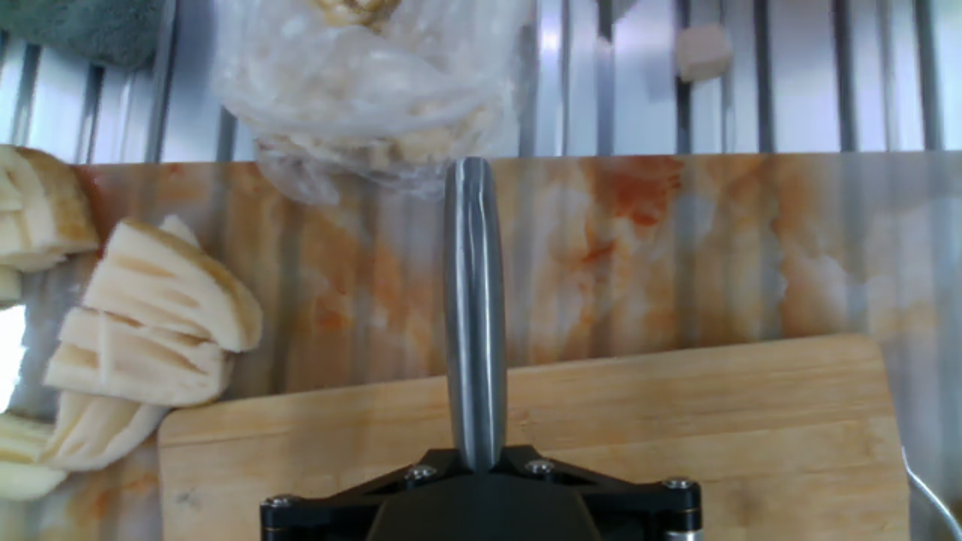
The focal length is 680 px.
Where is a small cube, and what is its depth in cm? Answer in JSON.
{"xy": [702, 44], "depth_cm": 33.7}
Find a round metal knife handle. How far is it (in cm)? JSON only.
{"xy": [472, 235], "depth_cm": 16.0}
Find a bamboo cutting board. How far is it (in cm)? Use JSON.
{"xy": [762, 418], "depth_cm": 30.6}
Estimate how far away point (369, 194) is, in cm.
35.7
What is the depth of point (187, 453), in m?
0.325
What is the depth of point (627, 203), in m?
0.345
